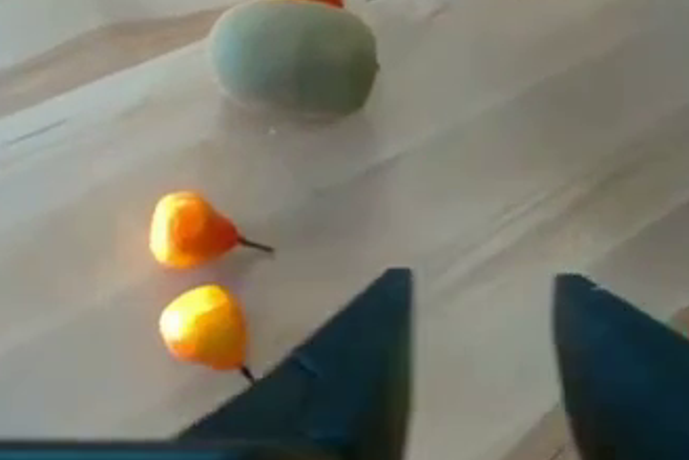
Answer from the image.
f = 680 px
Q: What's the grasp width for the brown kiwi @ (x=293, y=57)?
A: 0.048 meters
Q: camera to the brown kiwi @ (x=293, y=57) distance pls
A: 0.273 meters
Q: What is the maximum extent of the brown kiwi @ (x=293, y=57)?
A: 0.068 meters
